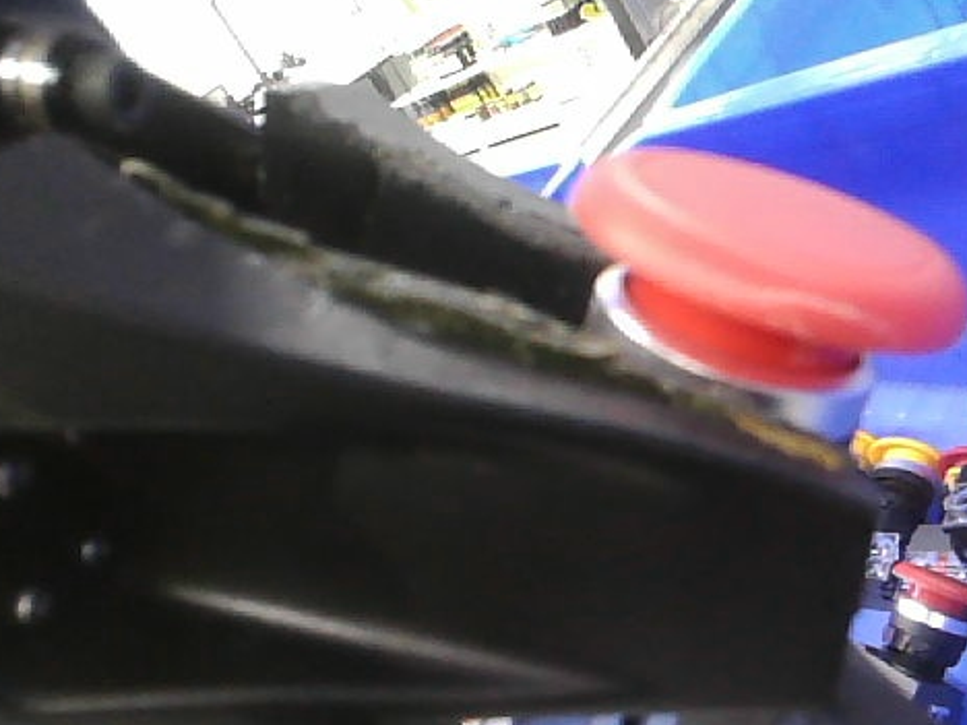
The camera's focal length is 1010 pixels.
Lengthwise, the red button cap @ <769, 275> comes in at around 1.5 inches.
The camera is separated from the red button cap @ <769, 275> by 3.5 inches.
